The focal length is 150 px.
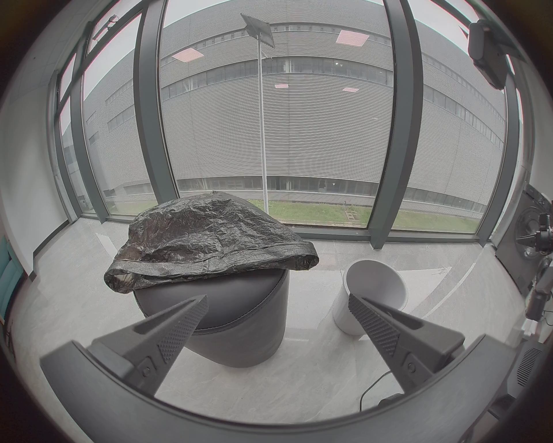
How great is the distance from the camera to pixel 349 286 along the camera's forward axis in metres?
0.528

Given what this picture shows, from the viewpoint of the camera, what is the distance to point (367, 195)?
0.833m

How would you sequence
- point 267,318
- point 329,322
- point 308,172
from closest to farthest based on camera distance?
point 267,318
point 329,322
point 308,172

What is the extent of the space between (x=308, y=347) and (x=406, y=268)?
0.739 metres

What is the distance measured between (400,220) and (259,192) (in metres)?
1.016

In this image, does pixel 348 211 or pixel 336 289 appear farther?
pixel 348 211

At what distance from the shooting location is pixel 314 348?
0.435m

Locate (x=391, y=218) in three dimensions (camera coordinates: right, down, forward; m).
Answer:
(0.669, -0.023, 0.732)

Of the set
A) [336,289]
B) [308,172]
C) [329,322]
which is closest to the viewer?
[329,322]

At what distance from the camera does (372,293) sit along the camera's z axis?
51.2cm

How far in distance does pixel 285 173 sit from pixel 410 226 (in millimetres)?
1017

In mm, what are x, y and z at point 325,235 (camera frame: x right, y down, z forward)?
(320, 86, 941)

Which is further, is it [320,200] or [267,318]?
[320,200]

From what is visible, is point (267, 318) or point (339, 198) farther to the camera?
point (339, 198)

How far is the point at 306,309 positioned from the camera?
1.882 feet

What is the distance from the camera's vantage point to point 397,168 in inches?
24.30

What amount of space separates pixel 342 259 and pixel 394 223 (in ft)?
1.696

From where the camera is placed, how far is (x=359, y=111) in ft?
1.911

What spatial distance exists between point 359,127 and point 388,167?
10.98 inches

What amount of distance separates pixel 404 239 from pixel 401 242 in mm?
33

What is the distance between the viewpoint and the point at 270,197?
91.9 centimetres

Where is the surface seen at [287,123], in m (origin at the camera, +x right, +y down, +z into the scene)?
(0.058, -0.500, 0.670)

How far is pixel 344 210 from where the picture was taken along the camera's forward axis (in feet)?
2.989
